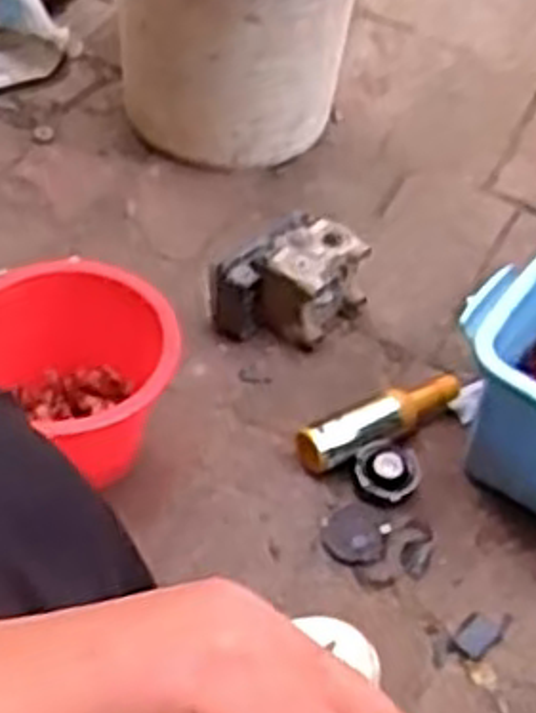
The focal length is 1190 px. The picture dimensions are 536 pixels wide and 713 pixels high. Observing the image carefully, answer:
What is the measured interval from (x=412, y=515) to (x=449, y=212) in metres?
0.354

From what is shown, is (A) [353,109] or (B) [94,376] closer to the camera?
(B) [94,376]

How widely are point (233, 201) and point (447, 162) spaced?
0.219 m

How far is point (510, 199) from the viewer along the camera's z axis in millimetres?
1209

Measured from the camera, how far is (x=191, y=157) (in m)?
1.221

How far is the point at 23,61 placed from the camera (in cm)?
130.3

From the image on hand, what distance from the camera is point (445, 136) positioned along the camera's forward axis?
1269 millimetres

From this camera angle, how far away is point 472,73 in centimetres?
134.9

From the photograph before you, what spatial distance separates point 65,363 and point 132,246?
23.1cm

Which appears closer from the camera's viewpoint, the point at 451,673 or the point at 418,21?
the point at 451,673

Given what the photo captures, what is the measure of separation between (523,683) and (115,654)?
0.711m

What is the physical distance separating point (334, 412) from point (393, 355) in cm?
9.2

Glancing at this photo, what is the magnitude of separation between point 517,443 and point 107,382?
1.080ft

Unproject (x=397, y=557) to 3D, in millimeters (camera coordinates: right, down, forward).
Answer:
(102, 159, 948)

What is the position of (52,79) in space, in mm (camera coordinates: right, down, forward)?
(-236, -302, 1308)

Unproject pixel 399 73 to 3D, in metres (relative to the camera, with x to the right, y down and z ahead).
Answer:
(0.140, -0.305, 1.344)

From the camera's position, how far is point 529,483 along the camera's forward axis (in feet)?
3.047

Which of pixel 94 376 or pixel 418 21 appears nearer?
pixel 94 376

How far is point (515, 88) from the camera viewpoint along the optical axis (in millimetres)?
1324

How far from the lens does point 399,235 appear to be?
1.174 m

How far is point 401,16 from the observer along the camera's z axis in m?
1.402

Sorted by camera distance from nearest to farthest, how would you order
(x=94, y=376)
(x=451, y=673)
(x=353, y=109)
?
(x=451, y=673)
(x=94, y=376)
(x=353, y=109)

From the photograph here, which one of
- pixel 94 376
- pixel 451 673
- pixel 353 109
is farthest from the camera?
pixel 353 109
